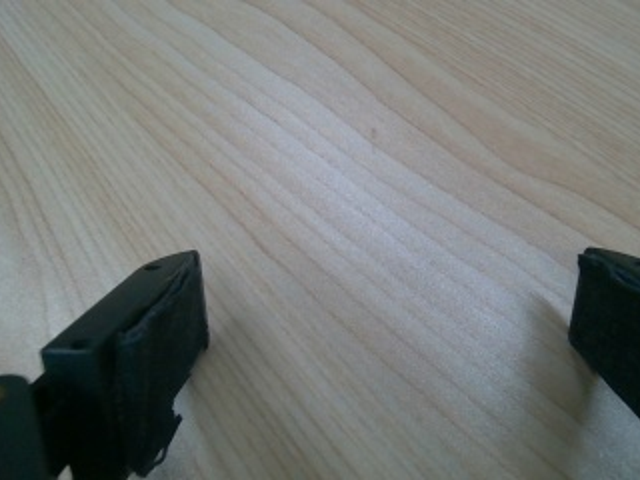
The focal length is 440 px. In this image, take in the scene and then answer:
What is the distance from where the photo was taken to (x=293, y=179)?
0.400 feet

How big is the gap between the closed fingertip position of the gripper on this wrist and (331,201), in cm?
2.3

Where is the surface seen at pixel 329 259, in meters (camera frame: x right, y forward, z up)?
(0.003, 0.110, -0.005)

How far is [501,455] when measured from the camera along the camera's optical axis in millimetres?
87

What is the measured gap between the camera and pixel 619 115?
12.8cm

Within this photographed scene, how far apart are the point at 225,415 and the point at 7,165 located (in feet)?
0.32

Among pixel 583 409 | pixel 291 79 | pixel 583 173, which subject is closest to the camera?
pixel 583 409

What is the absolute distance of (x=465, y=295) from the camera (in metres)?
0.10

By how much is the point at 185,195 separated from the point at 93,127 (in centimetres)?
4.0

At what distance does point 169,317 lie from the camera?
0.223 feet

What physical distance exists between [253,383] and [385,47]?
4.54 inches

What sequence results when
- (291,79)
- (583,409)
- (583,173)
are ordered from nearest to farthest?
(583,409) < (583,173) < (291,79)

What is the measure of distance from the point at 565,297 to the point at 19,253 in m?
0.14

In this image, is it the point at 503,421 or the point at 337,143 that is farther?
the point at 337,143

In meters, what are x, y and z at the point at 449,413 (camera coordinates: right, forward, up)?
(0.028, 0.091, -0.037)

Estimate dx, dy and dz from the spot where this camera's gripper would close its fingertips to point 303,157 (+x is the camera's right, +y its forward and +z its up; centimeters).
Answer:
(-2.1, 1.4, 3.0)

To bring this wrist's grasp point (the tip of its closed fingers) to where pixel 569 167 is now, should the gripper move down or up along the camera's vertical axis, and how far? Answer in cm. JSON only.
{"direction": "up", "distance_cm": 2.7}

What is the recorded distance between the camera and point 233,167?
12.5cm

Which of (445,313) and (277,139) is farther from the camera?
(277,139)

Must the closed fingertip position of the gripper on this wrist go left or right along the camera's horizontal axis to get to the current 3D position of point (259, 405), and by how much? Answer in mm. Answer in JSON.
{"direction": "left", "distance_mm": 29}

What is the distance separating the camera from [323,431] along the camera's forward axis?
0.299 feet

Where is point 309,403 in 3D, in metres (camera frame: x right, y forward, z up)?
(-0.002, 0.094, -0.035)

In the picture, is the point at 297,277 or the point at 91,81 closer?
the point at 297,277

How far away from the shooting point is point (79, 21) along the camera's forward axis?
15.9 centimetres

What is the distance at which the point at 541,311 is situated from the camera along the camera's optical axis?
100mm

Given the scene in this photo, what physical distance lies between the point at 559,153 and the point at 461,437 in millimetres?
85

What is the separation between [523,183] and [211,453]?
10.3 centimetres
